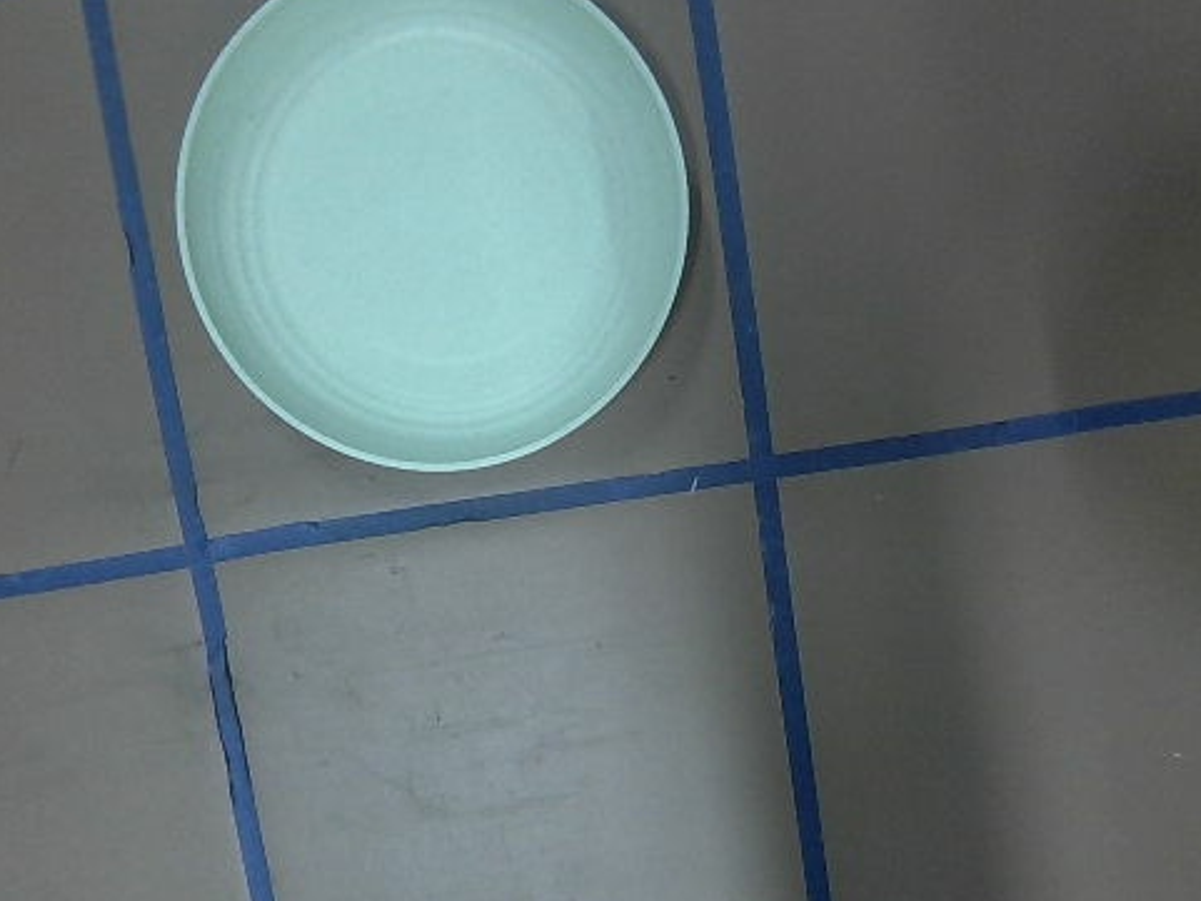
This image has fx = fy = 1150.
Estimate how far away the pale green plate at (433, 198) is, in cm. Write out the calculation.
Real size ~ 19.9 cm
Edge pixels: (178, 220), (687, 220)
Size in the image = 687 - 178 = 509 px
Distance from the camera = focal length * real size / size in the image = 1150 * 19.9 / 509 = 45.0 cm
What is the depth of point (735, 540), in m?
0.488
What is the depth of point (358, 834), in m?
0.506
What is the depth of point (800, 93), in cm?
46.7
